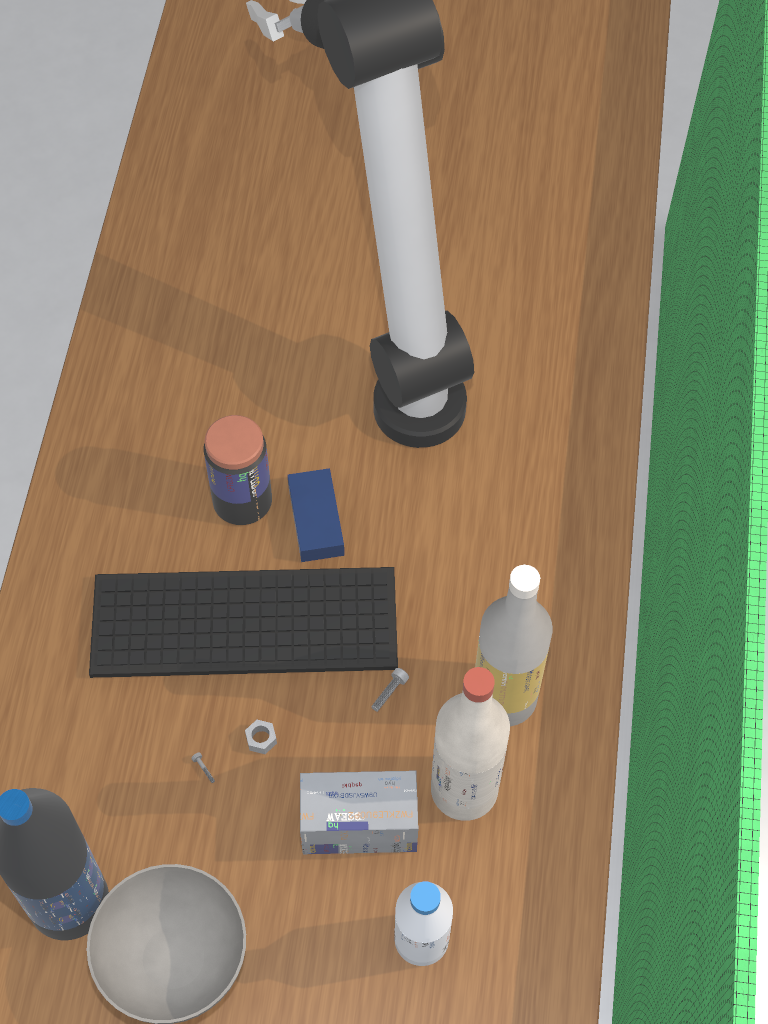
Given the bolt at [396, 680] and point [678, 668], return the one closer to the camera.
Comparing the bolt at [396, 680] and point [678, 668], the smaller distance from the camera belongs to the bolt at [396, 680].
If I'm looking through this camera, how far away is the keyboard at [244, 622]? I need it in m.
The depth at the keyboard at [244, 622] is 1.93m.
Between the keyboard at [244, 622] and the bowl at [166, 944], what's the distance? I need it in m.
The straight-line distance between the keyboard at [244, 622] and the bowl at [166, 944] is 0.38m.
How far into the scene is the bowl at [166, 944], counting from the camera? I need it in m.
The camera is separated from the bowl at [166, 944] by 1.75m.
Estimate how far from the lens the jar at [238, 470] is. I need it in m.
The photo places the jar at [238, 470] at a depth of 1.89m.
Between point [468, 363] and the bolt at [396, 680], how far is it? I need it in m.
The estimated distance from point [468, 363] to the bolt at [396, 680] is 0.39m.
